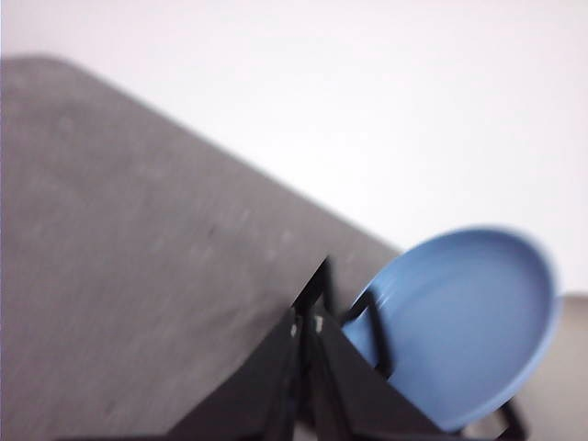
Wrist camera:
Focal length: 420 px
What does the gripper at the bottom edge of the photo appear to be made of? Black plastic or metal
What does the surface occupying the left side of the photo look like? It is a plain grey-brown surface with faint, lighter speckles.
Need depth of the spot at pixel (x=171, y=355) from the camera. Report lengths in centimetres. 30.1
What's the camera depth reading for the spot at pixel (x=341, y=413), in centimetres? 7.5
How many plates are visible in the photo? There is one plate visible.
what depth is the spot at pixel (x=292, y=271) at
Report lengths in centimetres. 49.5
If you measured from the camera, would the blue plate at pixel (x=459, y=322) or the spot at pixel (x=237, y=65) be closer? blue plate at pixel (x=459, y=322)
